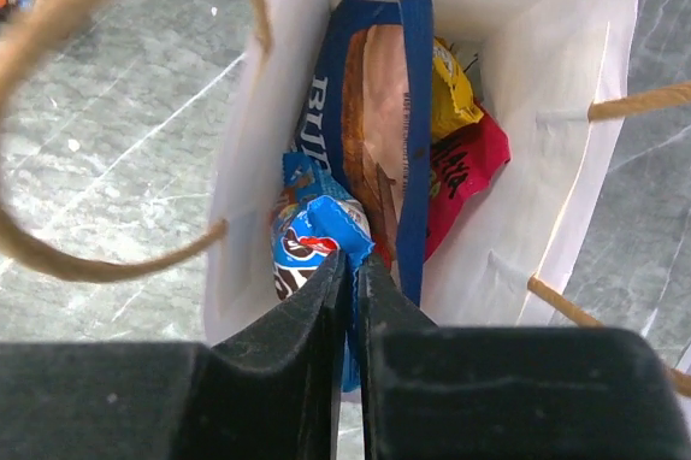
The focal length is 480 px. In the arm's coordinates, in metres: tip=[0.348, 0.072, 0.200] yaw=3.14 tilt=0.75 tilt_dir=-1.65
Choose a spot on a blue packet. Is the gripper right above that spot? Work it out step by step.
Blue packet: at (320, 222)
Going straight down, the gripper lands at: (350, 187)
Error right in the image ≈ -0.014 m
Error up in the image ≈ 0.009 m (measured parallel to the ground, though from here the point appears below the landing spot)
Image right, in the arm's axes = (cos(yaw), sin(yaw)) = (cos(3.14), sin(3.14)) = (-1.000, 0.002)
Image up, in the arm's axes = (-sin(yaw), cos(yaw)) = (-0.002, -1.000)
Move = error right × image right + error up × image up = -0.014 × (-1.000, 0.002) + 0.009 × (-0.002, -1.000) = (0.014, -0.009) m
Target = tip + move = (0.348, 0.072) + (0.014, -0.009) = (0.362, 0.063) m
Distance to move = √(0.014² + (-0.009)²) = 0.017 m
Lined up (within 0.02 m)? 0.017 < 0.02, so yes
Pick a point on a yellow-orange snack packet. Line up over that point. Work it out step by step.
Yellow-orange snack packet: at (454, 108)
Going straight down, the gripper lands at: (350, 187)
Error right in the image ≈ 0.048 m
Error up in the image ≈ 0.050 m
Image right, in the arm's axes = (cos(yaw), sin(yaw)) = (cos(3.14), sin(3.14)) = (-1.000, 0.002)
Image up, in the arm's axes = (-sin(yaw), cos(yaw)) = (-0.002, -1.000)
Move = error right × image right + error up × image up = 0.048 × (-1.000, 0.002) + 0.050 × (-0.002, -1.000) = (-0.048, -0.050) m
Target = tip + move = (0.348, 0.072) + (-0.048, -0.050) = (0.300, 0.022) m
Distance to move = √((-0.048)² + (-0.050)²) = 0.069 m
Lined up before the move (within 0.02 m)? 0.069 ≥ 0.02, so no
